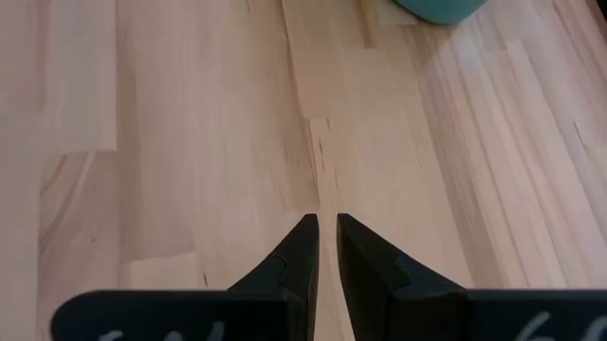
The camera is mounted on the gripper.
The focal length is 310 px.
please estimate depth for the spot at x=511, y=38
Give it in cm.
32.7 centimeters.
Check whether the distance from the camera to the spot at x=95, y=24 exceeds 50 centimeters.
No.
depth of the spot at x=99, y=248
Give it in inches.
7.8 inches.
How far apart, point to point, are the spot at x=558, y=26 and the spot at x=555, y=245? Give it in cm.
25.3 centimeters.
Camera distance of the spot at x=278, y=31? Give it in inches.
10.7 inches.
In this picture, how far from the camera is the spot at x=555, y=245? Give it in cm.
26.7 centimeters.
